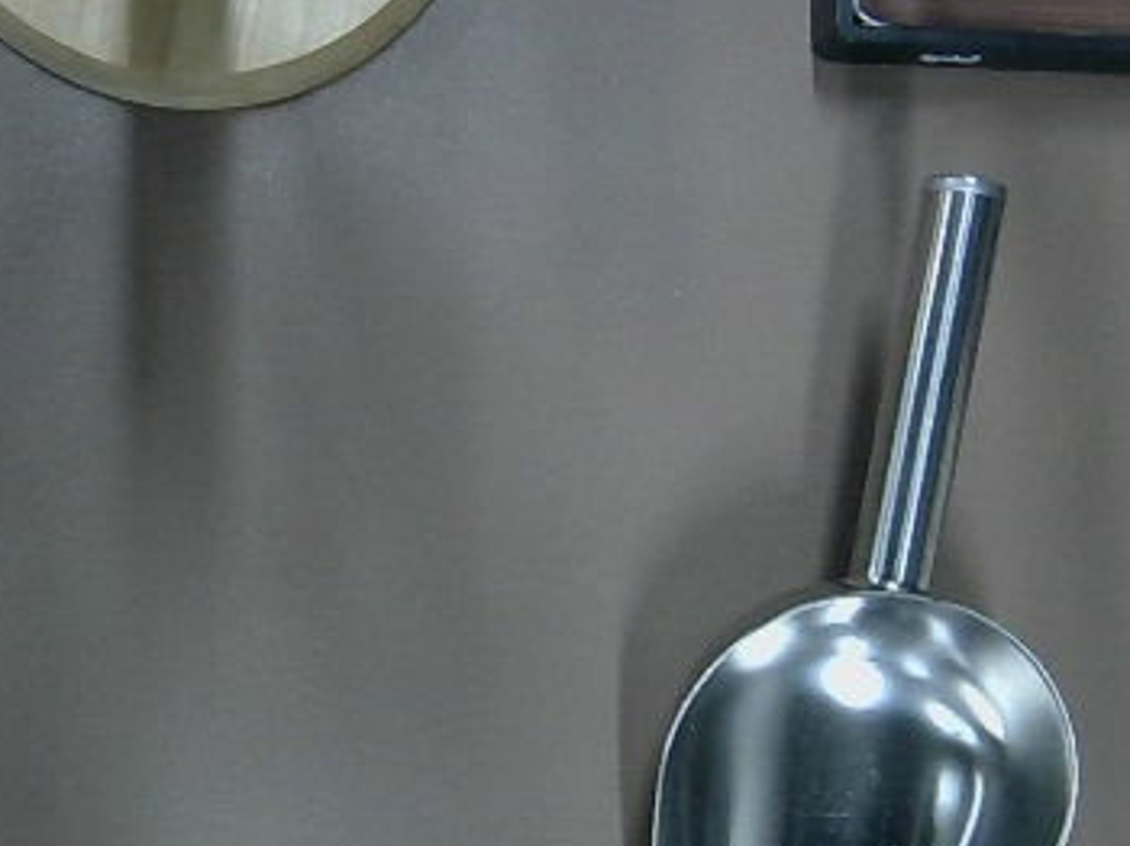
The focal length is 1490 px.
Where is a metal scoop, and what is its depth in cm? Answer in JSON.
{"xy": [863, 799], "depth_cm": 35.0}
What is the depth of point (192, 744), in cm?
36.6
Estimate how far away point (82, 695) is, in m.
0.364
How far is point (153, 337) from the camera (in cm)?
37.1
